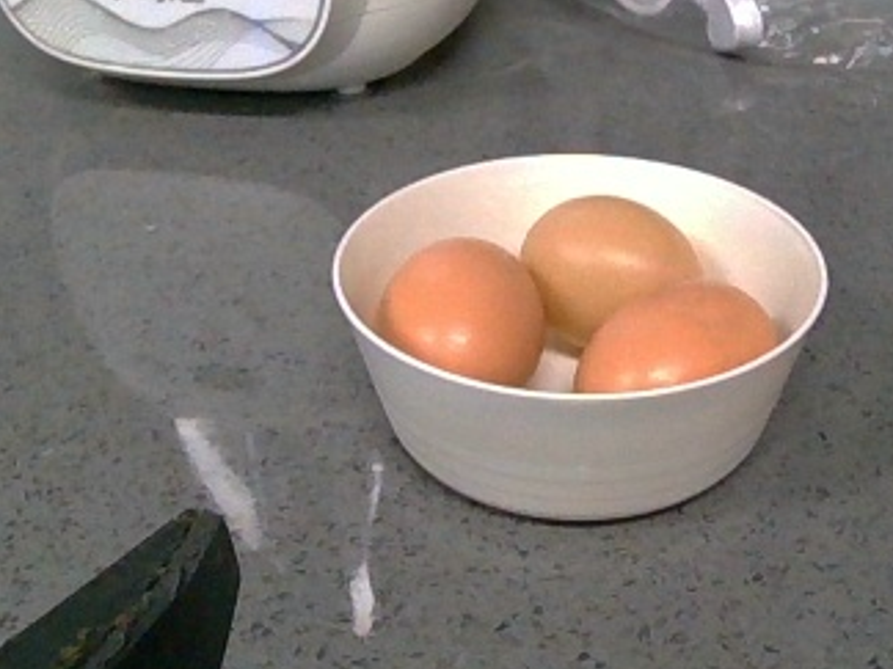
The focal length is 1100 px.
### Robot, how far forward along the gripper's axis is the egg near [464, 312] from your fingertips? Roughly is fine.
152 millimeters.

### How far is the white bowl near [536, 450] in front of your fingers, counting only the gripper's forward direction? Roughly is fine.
111 millimeters.

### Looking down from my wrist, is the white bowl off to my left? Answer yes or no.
Yes.

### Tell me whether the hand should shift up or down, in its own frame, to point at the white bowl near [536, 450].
Down.

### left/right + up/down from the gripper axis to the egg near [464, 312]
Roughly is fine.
35 millimeters to the left, 66 millimeters down.

